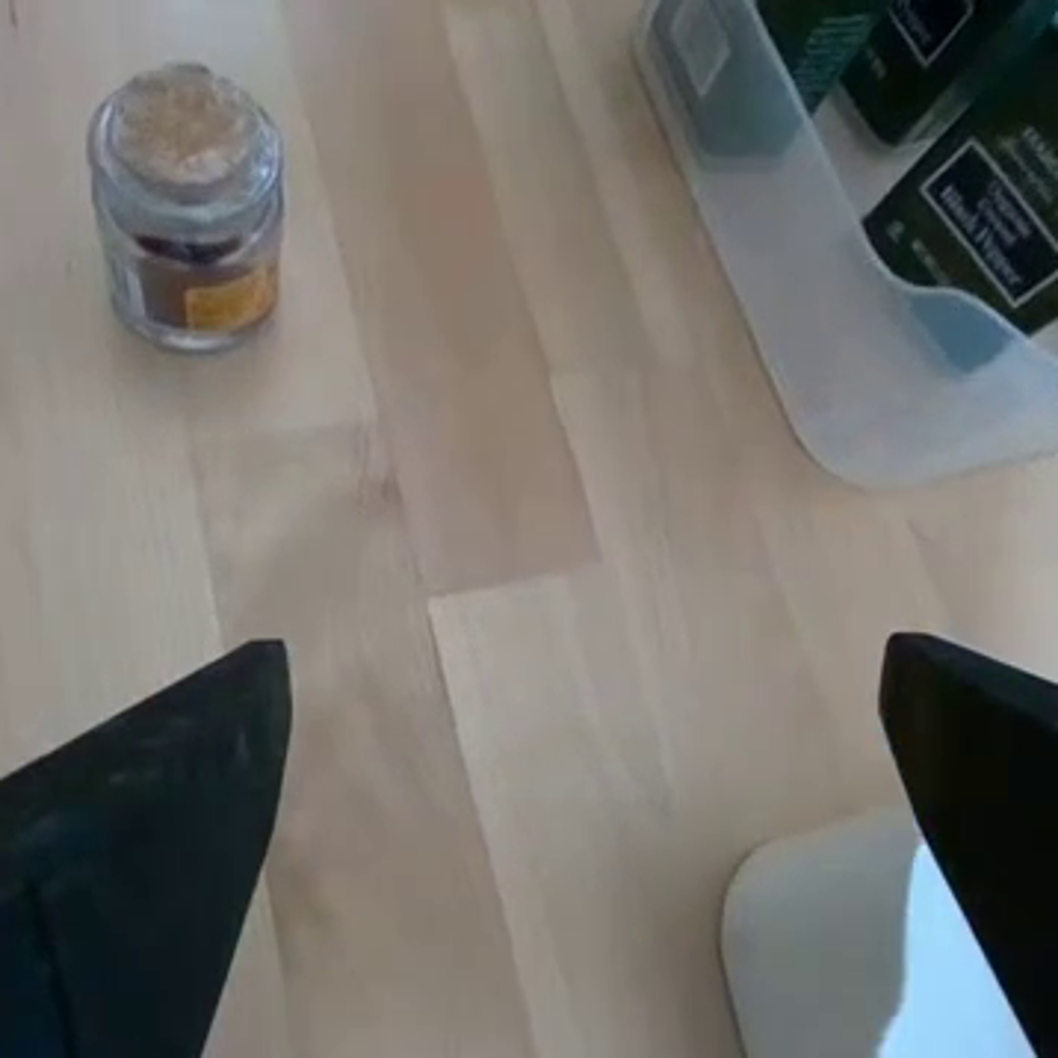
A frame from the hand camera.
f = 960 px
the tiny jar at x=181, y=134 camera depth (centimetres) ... 19.0
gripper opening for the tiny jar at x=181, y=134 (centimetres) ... 3.8
